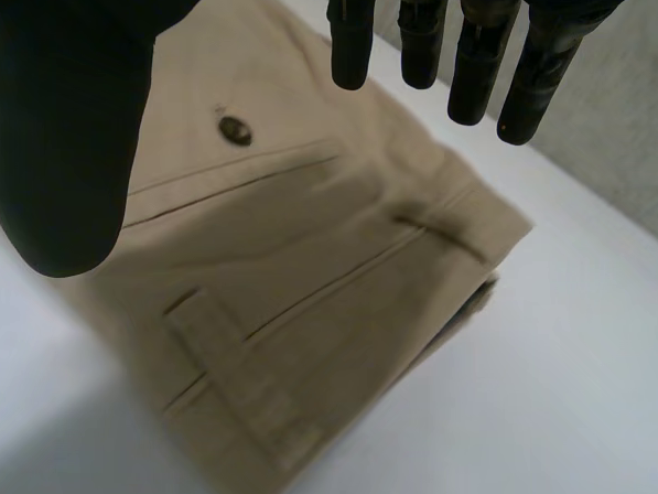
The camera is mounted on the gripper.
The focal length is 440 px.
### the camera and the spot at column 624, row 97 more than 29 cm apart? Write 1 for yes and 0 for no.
1

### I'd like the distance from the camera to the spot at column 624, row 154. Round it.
From where the picture was taken, the spot at column 624, row 154 is about 54 cm away.

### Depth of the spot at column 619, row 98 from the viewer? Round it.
In camera coordinates, the spot at column 619, row 98 has a depth of 52 cm.

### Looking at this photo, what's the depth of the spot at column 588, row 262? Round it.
Seen from the camera, the spot at column 588, row 262 lies at a depth of 45 cm.

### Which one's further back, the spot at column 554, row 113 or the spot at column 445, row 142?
Of the two, the spot at column 554, row 113 and the spot at column 445, row 142, the farther is the spot at column 554, row 113.

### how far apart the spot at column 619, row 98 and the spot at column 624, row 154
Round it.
From the spot at column 619, row 98 to the spot at column 624, row 154 it is 7 cm.

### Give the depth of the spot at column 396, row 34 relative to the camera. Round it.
The spot at column 396, row 34 is at a depth of 63 cm.

